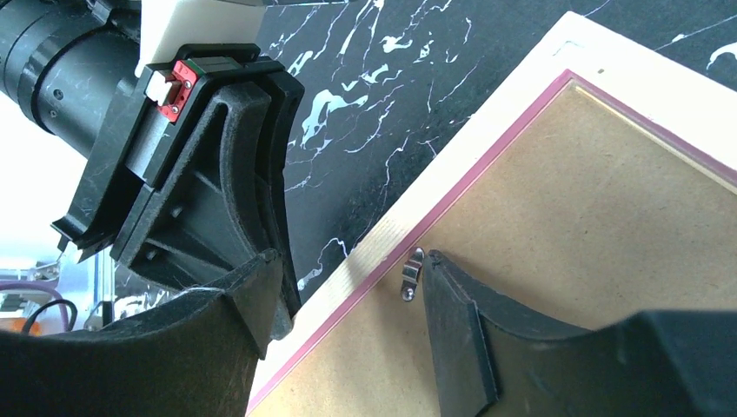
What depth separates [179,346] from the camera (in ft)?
0.22

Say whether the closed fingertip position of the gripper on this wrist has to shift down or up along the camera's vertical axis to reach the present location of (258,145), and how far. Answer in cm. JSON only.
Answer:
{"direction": "up", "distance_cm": 4.6}

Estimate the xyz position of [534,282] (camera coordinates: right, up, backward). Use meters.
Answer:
(0.057, -0.024, -0.129)

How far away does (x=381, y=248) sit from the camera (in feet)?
0.56

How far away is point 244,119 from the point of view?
12.6 cm

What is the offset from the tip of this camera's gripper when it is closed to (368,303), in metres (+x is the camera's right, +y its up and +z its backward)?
(0.007, -0.024, -0.024)

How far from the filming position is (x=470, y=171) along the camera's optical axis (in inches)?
5.93

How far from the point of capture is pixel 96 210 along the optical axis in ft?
0.46

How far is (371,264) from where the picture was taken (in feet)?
0.57

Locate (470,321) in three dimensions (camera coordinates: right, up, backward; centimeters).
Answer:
(2.2, -2.4, -8.1)

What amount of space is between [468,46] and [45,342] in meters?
0.18

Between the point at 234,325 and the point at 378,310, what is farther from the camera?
the point at 378,310

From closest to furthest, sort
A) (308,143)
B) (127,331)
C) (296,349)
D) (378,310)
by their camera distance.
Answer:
(127,331) → (378,310) → (296,349) → (308,143)

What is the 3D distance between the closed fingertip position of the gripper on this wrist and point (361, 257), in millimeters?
29

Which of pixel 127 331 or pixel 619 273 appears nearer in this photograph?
pixel 127 331

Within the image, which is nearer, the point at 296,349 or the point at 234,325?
the point at 234,325

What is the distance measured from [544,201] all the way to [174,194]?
136mm

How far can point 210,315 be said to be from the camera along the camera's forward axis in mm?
82

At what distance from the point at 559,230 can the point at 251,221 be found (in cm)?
11.6

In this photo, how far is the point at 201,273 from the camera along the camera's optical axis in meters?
0.17

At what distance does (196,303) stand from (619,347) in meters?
0.08

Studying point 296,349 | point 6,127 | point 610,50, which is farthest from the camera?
point 6,127

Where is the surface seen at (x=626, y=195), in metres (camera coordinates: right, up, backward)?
(0.080, 0.005, -0.116)

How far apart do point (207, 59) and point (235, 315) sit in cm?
8.4

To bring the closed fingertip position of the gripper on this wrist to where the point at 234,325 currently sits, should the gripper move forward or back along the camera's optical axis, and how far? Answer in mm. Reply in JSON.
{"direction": "back", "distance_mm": 54}

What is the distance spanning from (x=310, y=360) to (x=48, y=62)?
0.540 ft

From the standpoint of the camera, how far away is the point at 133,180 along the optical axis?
14.3 centimetres
